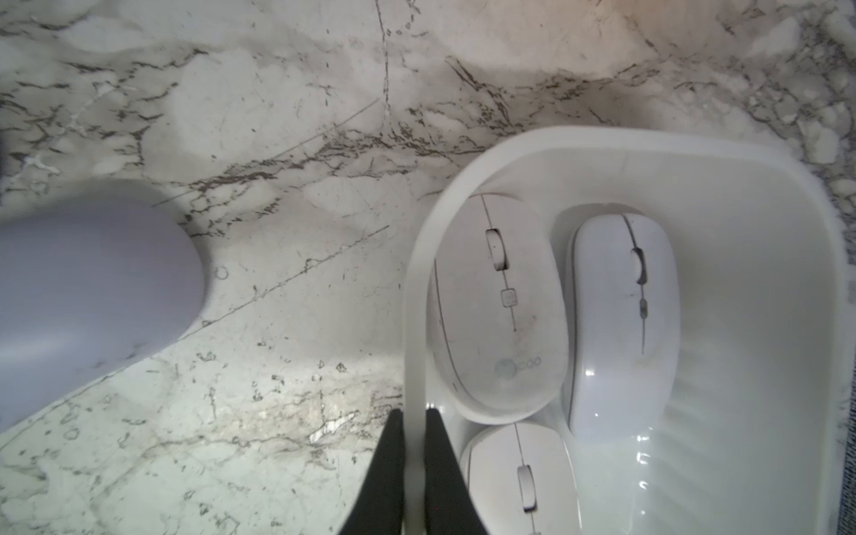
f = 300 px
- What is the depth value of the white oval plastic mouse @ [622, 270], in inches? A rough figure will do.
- 5 inches
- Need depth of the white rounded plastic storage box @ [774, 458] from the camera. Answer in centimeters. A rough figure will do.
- 13 centimeters
